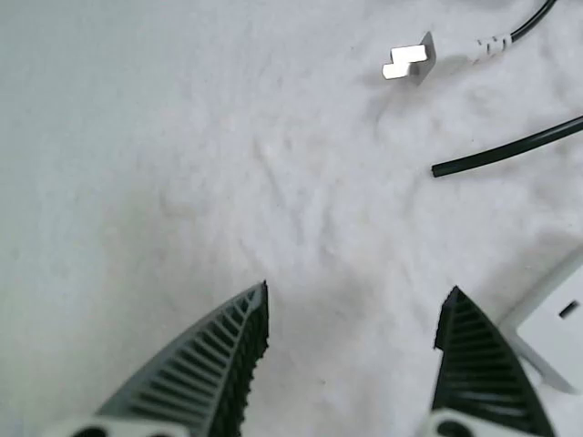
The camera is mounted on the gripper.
Input: Relative to the camera, is the outlet socket at (556,332) nearer than the surface at (65,360)?
Output: yes
Input: Camera distance of the surface at (259,56)?
Output: Looking through the camera, the surface at (259,56) is about 187 mm away.
Input: Depth to the surface at (547,308), please.
Output: In this image, the depth of the surface at (547,308) is roughly 133 mm.
Input: Give me the direct distance from the surface at (259,56) to the outlet socket at (556,332).
Output: The distance of the surface at (259,56) from the outlet socket at (556,332) is about 156 mm.
